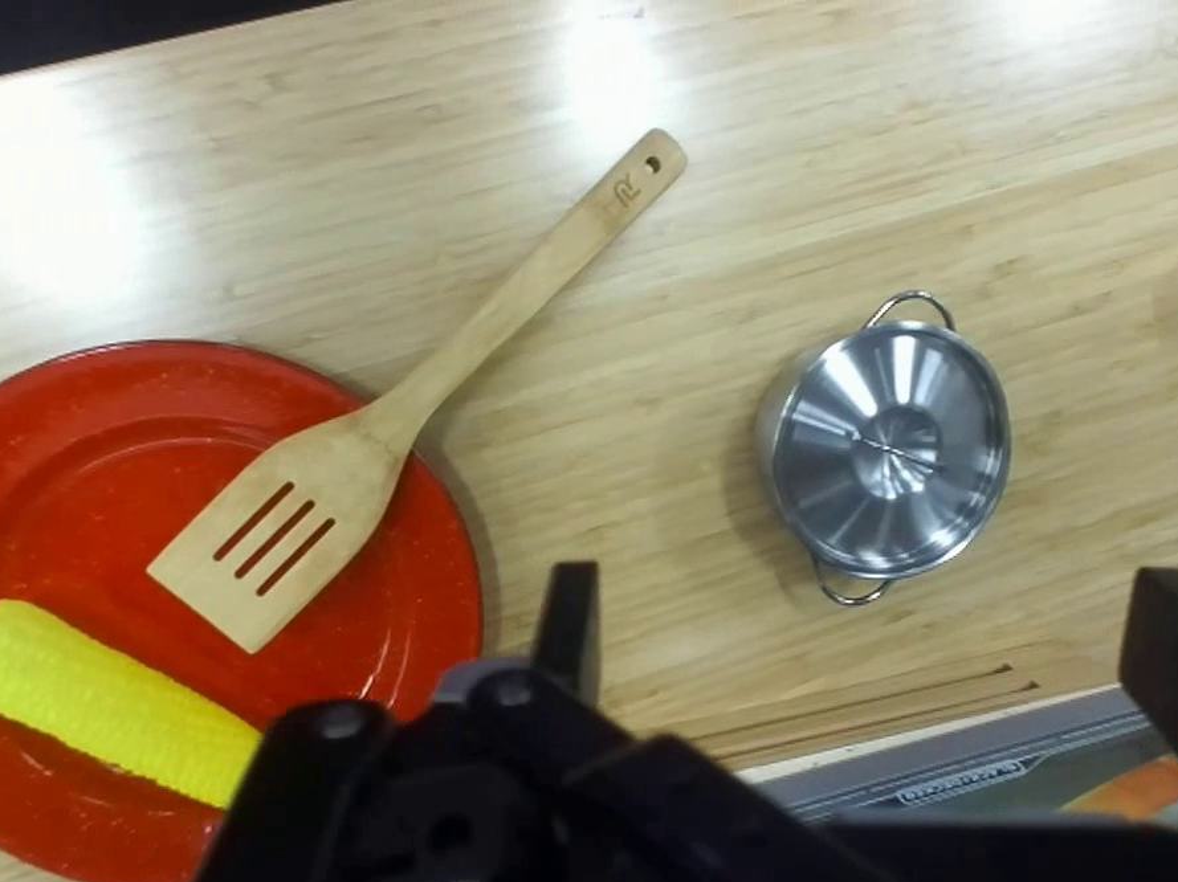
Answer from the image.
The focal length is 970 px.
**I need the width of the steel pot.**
12.1 cm

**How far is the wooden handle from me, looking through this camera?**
44.6 cm

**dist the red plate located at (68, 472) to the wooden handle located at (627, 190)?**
27.4 cm

